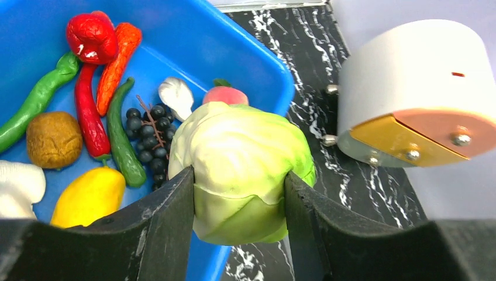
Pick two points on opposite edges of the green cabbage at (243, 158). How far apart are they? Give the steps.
Physical size ≈ 8.0 cm
Edge pixels: (232, 245), (250, 107)
Size in the image = √((250 − 232)² + (245 − 107)²) = 139 px
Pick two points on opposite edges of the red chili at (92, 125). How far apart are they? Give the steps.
Physical size ≈ 12.9 cm
Edge pixels: (83, 64), (98, 160)
Size in the image = √((98 − 83)² + (160 − 64)²) = 97 px
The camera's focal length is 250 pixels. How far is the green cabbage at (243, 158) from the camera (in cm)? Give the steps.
Distance = focal length × physical size / size in the image = 250 × 8.0 / 139 = 14.4 cm
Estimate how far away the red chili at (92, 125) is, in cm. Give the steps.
Distance = focal length × physical size / size in the image = 250 × 12.9 / 97 = 33.2 cm
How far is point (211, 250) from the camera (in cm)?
25.5
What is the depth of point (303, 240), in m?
0.10
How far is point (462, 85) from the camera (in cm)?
34.8
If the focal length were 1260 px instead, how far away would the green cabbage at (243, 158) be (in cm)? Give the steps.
Distance = focal length × physical size / size in the image = 1260 × 8.0 / 139 = 72.5 cm
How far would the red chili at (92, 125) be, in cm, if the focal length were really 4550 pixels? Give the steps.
Distance = focal length × physical size / size in the image = 4550 × 12.9 / 97 = 605.1 cm
